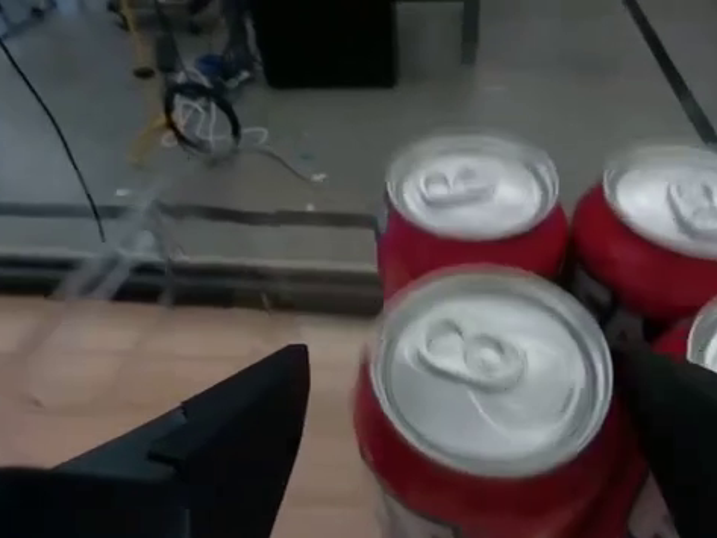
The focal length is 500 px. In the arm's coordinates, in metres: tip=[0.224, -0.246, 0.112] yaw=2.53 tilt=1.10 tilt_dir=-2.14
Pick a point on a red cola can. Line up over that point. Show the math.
Red cola can: pixel (682, 228)
Where the gripper would land: (460, 360)
Offset right in the image ≈ 0.068 m
Offset up in the image ≈ 0.046 m
Image right, in the arm's axes = (cos(yaw), sin(yaw)) = (cos(2.53), sin(2.53)) = (-0.819, 0.574)
Image up, in the arm's axes = (-sin(yaw), cos(yaw)) = (-0.574, -0.819)
Move = offset right × image right + offset up × image up = 0.068 × (-0.819, 0.574) + 0.046 × (-0.574, -0.819) = (-0.082, 0.001) m
Goal = tip + move = (0.224, -0.246) + (-0.082, 0.001) = (0.142, -0.245) m
Length of the move = √((-0.082)² + 0.001²) = 0.082 m
Lined up already (within 0.02 m)? 0.082 ≥ 0.02, so no
